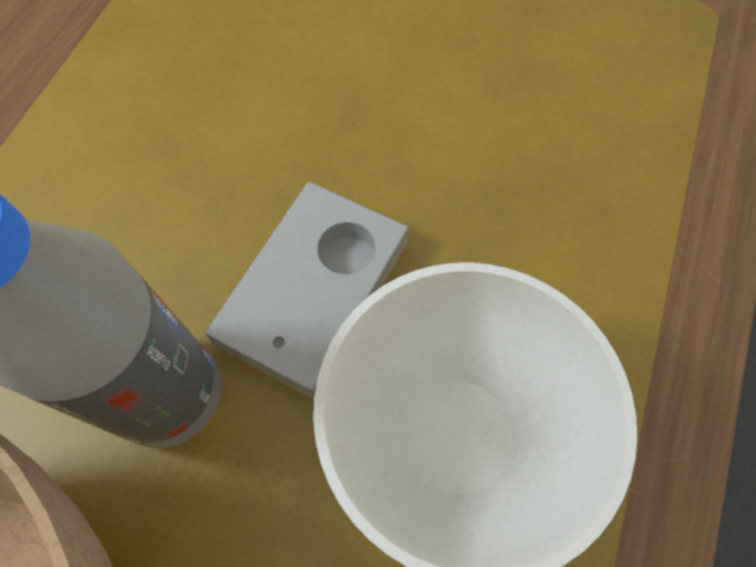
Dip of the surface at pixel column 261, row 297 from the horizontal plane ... 0°
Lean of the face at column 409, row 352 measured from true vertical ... 38°
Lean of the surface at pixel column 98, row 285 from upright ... 24°
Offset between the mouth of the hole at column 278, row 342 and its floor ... 0.4cm
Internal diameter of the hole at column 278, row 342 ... 0.6cm
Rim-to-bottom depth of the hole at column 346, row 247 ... 1.6cm
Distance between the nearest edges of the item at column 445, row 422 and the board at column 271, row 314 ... 2.0cm
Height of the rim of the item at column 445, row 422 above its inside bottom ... 6.0cm
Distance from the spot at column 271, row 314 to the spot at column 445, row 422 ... 9.7cm
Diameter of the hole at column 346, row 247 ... 3.0cm
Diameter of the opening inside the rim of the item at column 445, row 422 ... 11.2cm
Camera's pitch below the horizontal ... 66°
